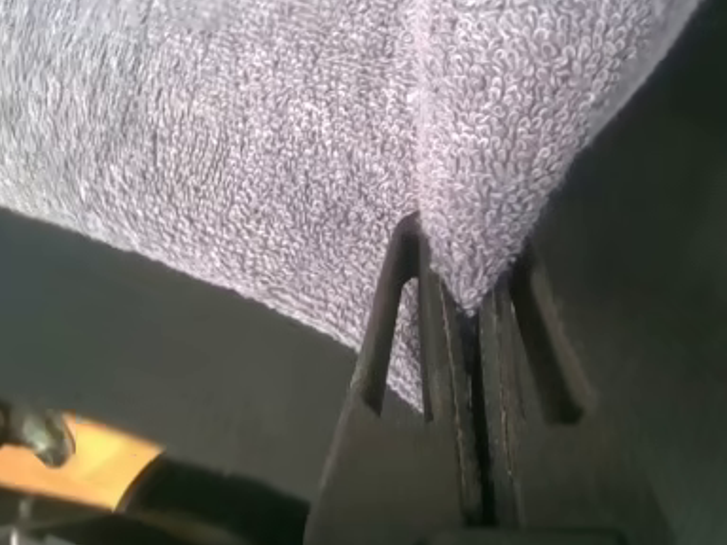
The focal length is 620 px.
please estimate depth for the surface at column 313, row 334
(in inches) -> 9.2
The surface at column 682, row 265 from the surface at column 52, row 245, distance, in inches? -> 9.5
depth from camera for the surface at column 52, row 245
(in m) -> 0.266
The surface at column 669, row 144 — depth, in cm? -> 16.2
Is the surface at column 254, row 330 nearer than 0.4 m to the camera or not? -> yes
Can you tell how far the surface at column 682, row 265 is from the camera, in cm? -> 17.4
